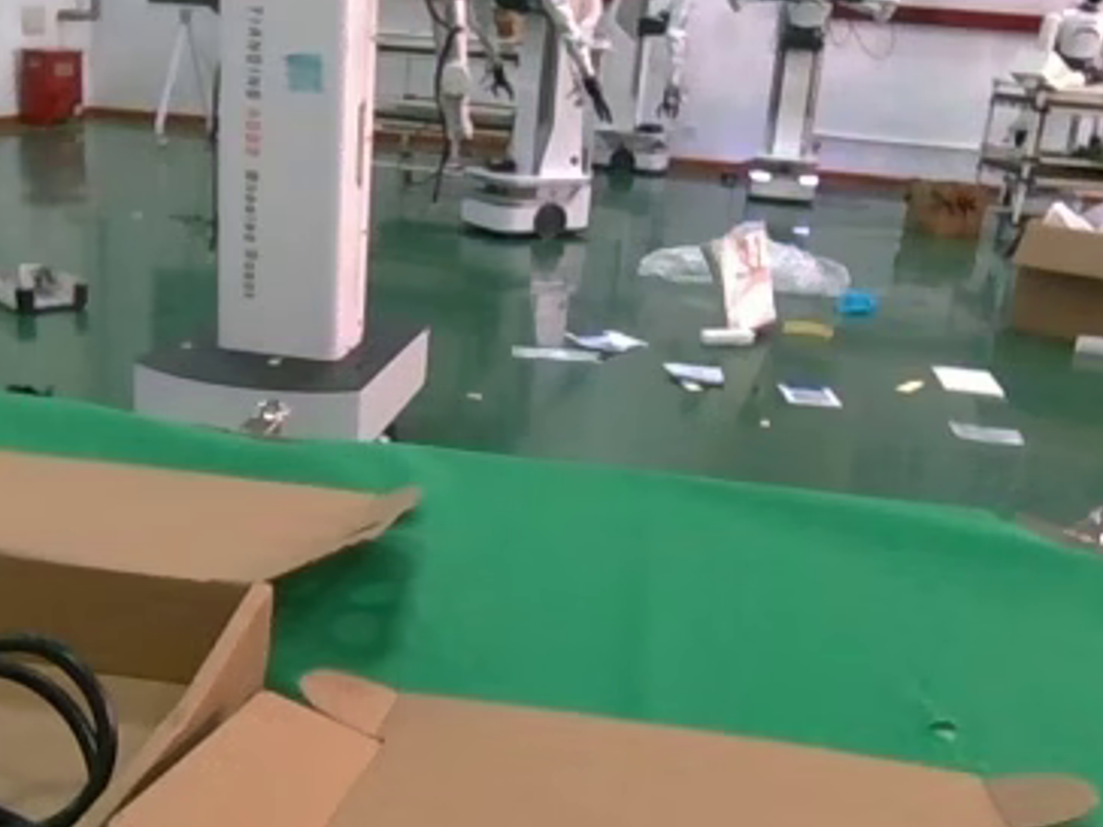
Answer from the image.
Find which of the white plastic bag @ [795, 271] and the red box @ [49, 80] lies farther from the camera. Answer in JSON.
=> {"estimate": "red box"}
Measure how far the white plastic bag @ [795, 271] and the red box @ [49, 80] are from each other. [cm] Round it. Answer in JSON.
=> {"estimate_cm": 448}
